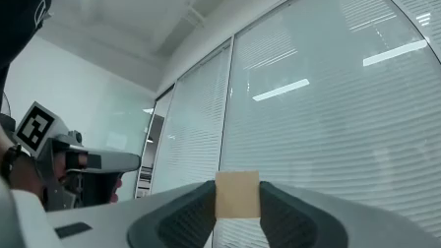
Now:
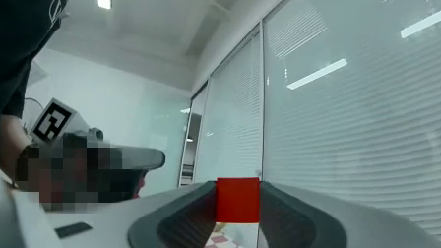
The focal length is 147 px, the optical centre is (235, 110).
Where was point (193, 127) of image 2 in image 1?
[155, 128]
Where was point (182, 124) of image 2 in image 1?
[144, 125]
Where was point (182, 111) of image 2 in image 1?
[145, 111]
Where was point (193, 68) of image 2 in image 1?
[162, 68]
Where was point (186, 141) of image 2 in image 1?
[146, 142]
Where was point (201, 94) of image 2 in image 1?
[166, 97]
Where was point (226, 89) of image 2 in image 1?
[193, 94]
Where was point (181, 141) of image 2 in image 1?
[141, 141]
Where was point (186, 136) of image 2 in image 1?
[147, 137]
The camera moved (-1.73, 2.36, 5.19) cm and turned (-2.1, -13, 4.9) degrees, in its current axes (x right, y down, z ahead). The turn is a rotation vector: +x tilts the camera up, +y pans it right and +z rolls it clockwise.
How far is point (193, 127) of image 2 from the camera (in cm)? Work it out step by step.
Match in image 1: (155, 128)
Lens distortion: too large to triangulate
Estimated depth ≈ 273.3 cm
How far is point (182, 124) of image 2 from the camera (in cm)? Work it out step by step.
Match in image 1: (144, 125)
Lens distortion: too large to triangulate
Estimated depth ≈ 265.2 cm
